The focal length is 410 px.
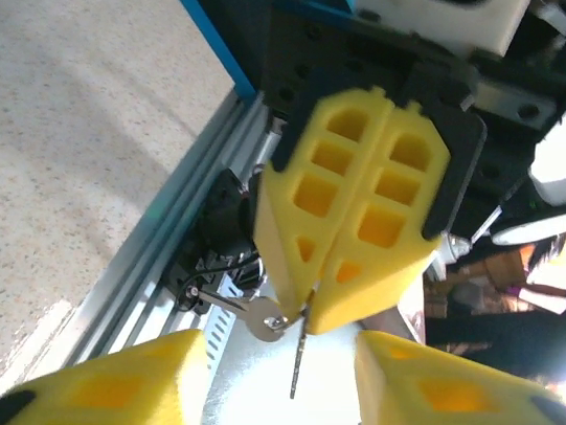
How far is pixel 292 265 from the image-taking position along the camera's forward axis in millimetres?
103

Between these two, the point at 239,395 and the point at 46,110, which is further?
the point at 239,395

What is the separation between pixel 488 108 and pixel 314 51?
6.1 centimetres

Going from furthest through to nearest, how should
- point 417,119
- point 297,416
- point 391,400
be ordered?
point 297,416 > point 417,119 > point 391,400

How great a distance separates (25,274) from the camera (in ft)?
1.035

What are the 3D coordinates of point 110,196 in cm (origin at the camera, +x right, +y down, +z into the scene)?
(-17.2, -1.6, 40.0)

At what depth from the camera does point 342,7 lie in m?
0.593

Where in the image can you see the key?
[270, 321]

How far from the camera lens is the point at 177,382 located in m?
0.070

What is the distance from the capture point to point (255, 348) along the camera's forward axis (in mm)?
530

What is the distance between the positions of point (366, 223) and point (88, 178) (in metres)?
0.346

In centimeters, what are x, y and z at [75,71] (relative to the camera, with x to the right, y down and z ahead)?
(-20.9, -14.2, 39.9)

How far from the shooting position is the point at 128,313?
386 mm

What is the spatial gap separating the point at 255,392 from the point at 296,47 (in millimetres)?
467

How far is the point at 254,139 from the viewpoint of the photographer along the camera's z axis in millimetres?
659

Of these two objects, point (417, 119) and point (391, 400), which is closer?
point (391, 400)

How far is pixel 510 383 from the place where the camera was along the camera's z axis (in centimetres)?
6.7

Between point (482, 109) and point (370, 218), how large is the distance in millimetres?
64
